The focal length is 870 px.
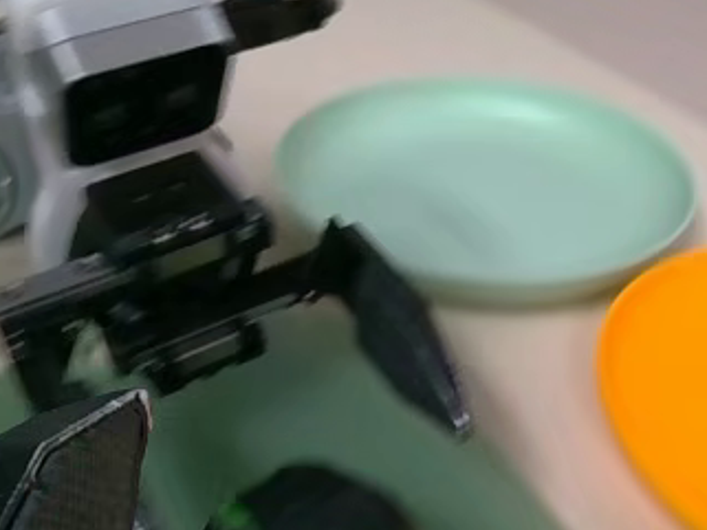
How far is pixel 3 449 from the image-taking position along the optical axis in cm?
7.4

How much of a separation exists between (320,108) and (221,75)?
256 millimetres

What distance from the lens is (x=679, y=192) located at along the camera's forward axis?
423mm

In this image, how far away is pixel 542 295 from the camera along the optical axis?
0.351 metres

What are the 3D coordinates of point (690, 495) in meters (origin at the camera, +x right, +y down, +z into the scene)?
(0.105, 0.072, 0.262)

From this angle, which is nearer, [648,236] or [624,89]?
[648,236]

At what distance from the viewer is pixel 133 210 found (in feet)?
0.743

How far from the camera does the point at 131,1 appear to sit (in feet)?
0.667

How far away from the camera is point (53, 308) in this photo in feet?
0.707

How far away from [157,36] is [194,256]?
0.185 ft

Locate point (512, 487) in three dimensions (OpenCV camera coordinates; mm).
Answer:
(51, 71, 273)

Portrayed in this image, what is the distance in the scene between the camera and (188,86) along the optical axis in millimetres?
217

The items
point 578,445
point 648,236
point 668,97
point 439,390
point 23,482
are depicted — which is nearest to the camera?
point 23,482

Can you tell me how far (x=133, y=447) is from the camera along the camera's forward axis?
9.3cm

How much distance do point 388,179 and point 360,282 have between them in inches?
7.85

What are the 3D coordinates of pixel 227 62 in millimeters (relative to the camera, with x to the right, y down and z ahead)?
(-30, -49, 218)

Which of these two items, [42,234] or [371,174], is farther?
[371,174]

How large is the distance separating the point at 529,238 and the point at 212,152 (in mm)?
191

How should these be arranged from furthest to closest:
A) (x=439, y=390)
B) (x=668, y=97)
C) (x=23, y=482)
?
(x=668, y=97) > (x=439, y=390) > (x=23, y=482)

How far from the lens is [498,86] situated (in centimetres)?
51.0

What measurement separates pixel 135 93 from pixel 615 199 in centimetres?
28.1

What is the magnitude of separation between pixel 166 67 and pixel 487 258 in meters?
0.205

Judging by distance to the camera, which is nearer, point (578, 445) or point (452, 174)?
point (578, 445)
